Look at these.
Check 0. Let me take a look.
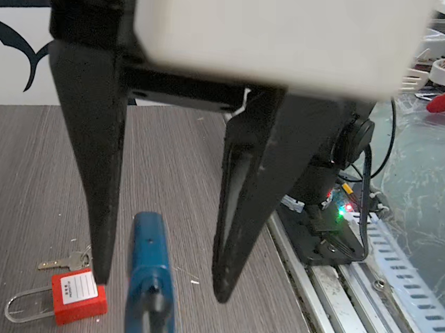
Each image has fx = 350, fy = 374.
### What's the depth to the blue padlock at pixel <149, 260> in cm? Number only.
11

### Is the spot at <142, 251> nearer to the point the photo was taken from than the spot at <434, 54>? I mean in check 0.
yes

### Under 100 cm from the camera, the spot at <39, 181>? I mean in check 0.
yes

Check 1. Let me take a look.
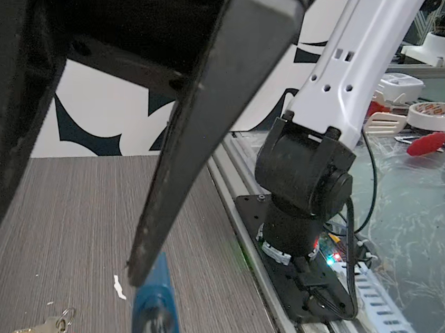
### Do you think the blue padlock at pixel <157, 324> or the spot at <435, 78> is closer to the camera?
blue padlock at pixel <157, 324>

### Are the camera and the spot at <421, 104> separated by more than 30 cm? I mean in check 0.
yes

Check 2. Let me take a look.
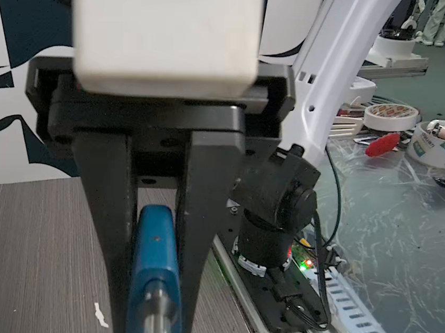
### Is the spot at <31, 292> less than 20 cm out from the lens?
no

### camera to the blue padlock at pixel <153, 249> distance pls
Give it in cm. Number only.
10

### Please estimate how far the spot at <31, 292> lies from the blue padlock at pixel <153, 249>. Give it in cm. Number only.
34

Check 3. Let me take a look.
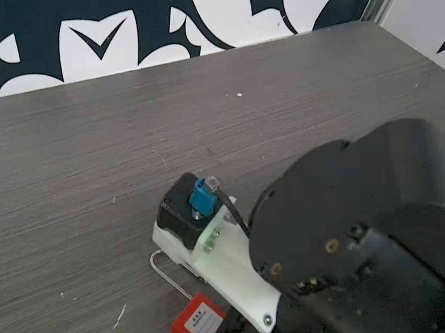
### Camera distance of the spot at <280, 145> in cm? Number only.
50

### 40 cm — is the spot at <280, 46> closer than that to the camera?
no

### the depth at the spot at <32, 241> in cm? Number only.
32

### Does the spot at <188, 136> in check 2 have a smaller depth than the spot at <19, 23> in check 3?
yes

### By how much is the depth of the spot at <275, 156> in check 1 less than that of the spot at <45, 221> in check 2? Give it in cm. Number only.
9

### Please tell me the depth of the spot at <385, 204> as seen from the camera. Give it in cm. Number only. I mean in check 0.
49

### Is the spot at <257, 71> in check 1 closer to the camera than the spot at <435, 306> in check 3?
yes

